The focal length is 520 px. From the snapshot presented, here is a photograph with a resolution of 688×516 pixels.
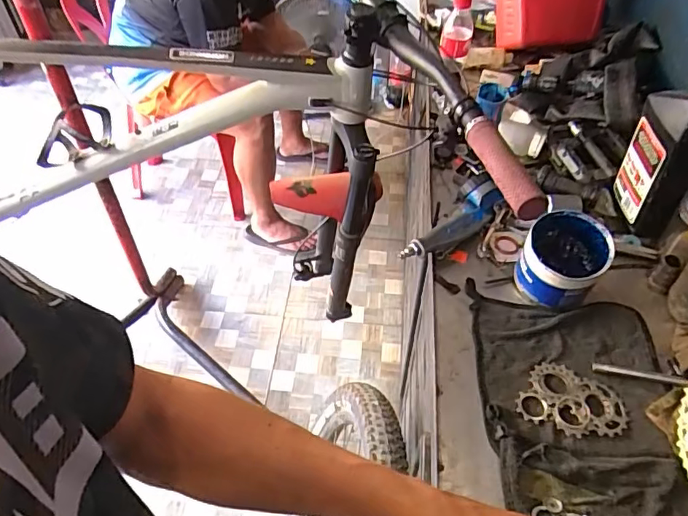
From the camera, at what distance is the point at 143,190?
2102 millimetres

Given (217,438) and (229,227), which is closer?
(217,438)

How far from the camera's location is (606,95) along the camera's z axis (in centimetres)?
89.3

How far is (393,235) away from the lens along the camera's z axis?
6.431ft

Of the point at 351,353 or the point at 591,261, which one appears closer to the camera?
the point at 591,261

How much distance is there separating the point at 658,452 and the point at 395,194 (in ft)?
5.172

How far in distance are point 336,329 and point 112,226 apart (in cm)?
73.2

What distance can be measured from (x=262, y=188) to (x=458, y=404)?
128.6cm

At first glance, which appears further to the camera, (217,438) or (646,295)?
(646,295)

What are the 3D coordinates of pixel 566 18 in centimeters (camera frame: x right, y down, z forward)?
(43.0, -46.3, 100.0)

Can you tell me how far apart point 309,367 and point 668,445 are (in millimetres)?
1111

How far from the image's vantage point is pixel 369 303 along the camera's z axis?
1733mm

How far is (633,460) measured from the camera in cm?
55.3

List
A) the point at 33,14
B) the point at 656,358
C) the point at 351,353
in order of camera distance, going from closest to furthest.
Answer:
the point at 656,358, the point at 33,14, the point at 351,353

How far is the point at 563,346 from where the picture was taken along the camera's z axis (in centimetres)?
64.8

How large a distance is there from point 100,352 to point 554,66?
2.991 ft

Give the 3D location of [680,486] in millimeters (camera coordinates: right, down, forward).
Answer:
(349, 237, 535)

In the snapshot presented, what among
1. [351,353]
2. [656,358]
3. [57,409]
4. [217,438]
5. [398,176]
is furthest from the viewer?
[398,176]

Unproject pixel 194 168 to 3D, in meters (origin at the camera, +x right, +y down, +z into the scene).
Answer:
(-0.618, -0.368, 2.161)

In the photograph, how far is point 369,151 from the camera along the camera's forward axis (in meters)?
0.810

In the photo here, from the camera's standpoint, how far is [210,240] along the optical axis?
1905 millimetres

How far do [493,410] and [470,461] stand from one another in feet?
0.220

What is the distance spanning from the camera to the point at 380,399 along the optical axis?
0.910 metres
